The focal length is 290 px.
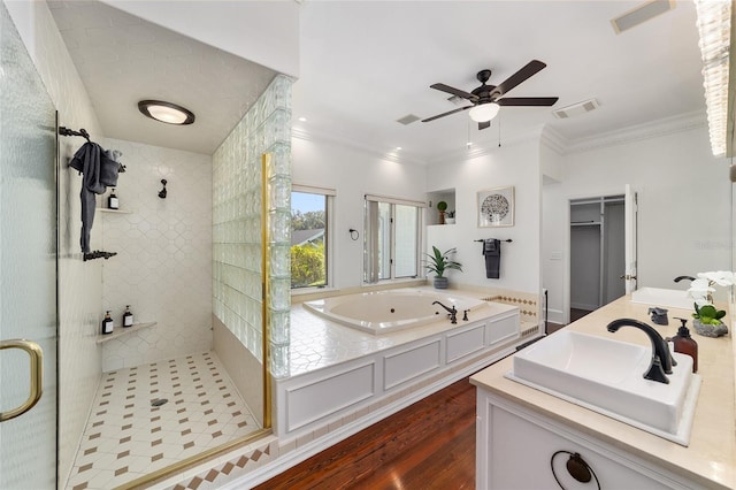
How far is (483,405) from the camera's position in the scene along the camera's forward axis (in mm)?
1074

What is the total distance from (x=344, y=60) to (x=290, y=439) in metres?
2.73

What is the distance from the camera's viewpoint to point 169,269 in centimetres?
299

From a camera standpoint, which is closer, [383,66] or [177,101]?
[177,101]

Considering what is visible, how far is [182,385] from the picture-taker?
243 centimetres

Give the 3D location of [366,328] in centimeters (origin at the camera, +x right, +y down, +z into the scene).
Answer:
(-2, 73, 252)

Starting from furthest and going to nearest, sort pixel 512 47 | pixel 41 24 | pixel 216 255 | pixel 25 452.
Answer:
pixel 216 255, pixel 512 47, pixel 41 24, pixel 25 452

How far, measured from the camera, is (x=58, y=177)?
139cm

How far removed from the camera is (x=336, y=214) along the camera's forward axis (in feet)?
12.9

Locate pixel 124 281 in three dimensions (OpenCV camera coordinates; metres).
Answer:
(-2.35, 0.35, 2.78)

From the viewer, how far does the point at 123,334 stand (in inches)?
101

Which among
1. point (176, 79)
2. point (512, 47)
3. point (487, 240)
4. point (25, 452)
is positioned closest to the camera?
point (25, 452)

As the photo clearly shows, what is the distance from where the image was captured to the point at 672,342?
136cm

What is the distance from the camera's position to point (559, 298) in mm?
4375

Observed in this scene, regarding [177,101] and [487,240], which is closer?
[177,101]

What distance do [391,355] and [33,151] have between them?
7.22 ft

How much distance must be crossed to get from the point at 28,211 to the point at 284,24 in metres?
1.47

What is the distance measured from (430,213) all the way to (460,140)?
4.63 ft

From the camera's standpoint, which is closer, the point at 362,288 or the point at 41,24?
the point at 41,24

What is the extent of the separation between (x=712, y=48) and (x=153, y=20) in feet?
7.70

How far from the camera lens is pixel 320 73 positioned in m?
2.49

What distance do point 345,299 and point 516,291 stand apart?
233 centimetres

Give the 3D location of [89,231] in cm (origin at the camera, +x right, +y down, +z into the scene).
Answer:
(-166, -8, 172)
